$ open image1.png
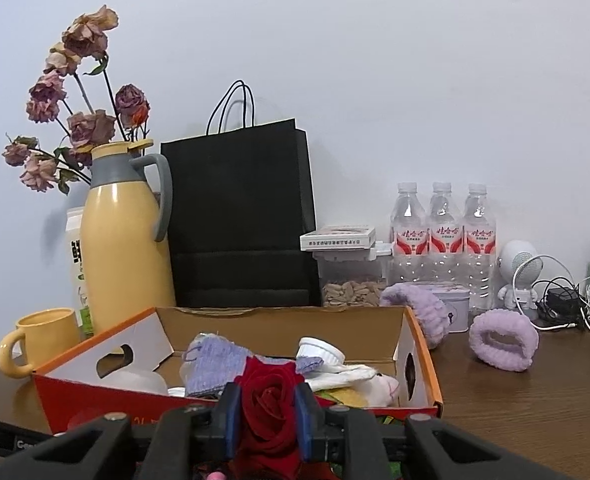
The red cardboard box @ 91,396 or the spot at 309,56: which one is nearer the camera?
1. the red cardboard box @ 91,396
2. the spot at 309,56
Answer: 1.
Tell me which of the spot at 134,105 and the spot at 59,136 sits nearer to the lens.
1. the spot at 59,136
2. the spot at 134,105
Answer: 2.
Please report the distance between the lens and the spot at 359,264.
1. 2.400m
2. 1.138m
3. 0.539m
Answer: 3.
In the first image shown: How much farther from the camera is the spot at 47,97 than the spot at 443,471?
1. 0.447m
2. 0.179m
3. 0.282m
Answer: 1.
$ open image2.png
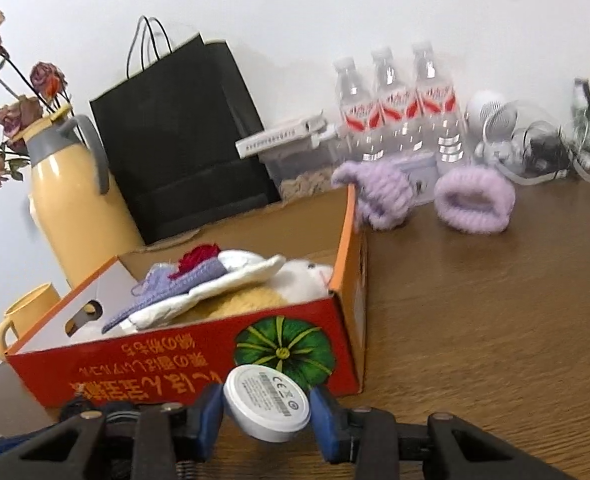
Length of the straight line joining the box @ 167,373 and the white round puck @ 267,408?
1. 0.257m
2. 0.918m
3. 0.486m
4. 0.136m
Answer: 4.
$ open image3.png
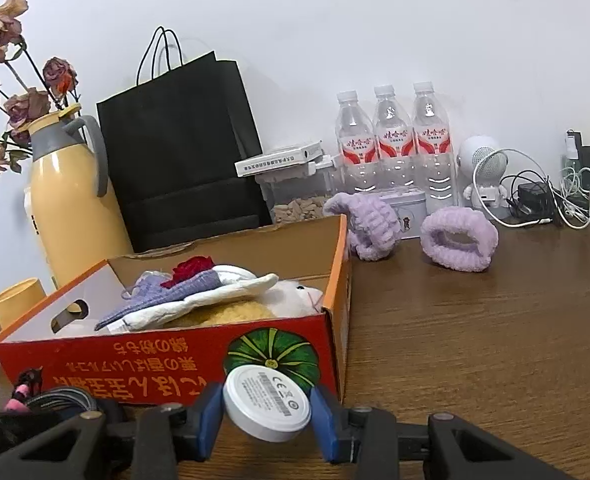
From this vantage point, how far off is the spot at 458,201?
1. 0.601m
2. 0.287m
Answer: 1.
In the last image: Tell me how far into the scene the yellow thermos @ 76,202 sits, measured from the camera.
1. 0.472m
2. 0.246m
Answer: 1.
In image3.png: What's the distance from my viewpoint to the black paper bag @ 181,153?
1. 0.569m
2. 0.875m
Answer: 1.
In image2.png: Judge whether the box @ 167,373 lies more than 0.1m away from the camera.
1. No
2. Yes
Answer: 2.
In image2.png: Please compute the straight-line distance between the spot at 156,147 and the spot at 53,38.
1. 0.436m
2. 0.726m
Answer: 1.
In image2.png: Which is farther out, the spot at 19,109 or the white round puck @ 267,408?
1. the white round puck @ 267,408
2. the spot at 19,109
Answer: 2.
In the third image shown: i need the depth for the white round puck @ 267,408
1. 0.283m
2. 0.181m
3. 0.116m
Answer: 3.
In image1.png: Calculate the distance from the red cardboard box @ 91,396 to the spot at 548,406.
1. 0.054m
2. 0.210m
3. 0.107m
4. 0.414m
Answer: 4.
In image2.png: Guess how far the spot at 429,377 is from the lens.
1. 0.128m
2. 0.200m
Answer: 2.
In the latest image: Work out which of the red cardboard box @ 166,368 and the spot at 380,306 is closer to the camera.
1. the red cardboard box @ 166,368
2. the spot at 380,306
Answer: 1.
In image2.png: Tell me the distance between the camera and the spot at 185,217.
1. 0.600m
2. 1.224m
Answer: 1.
